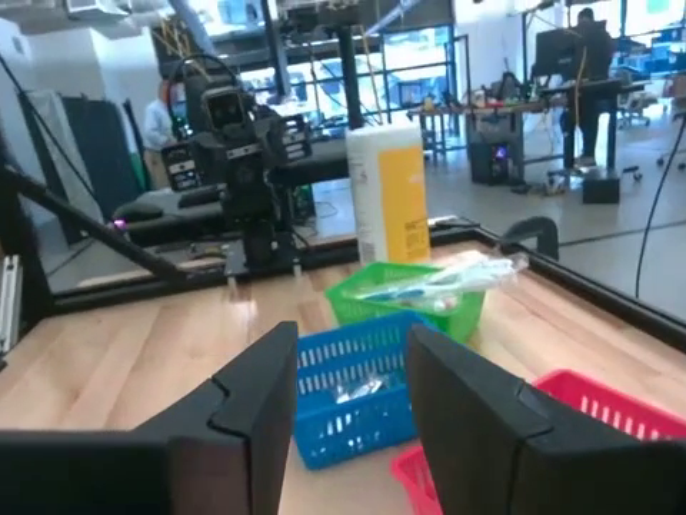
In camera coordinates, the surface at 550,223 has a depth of 722 millimeters.
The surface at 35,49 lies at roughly 4360 millimeters from the camera.
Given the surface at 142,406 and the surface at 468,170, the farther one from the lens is the surface at 468,170.
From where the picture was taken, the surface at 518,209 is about 3942 millimeters away.
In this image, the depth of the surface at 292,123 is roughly 604 millimeters.
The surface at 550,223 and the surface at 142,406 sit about 616 millimeters from each other.
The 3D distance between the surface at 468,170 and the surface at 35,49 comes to 4584 millimeters.
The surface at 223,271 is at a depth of 750 millimeters.
